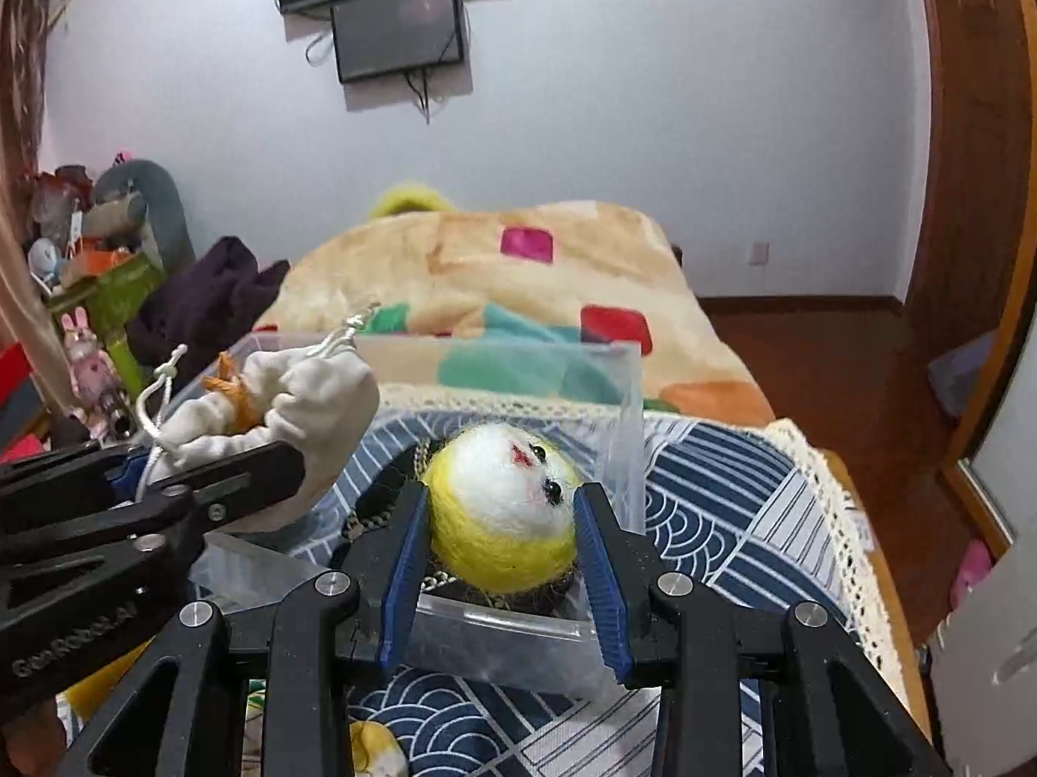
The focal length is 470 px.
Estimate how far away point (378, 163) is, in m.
1.383
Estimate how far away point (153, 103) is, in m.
1.149
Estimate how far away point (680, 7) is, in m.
1.040
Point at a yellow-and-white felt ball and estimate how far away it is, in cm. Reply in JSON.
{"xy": [501, 488], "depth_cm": 10.7}
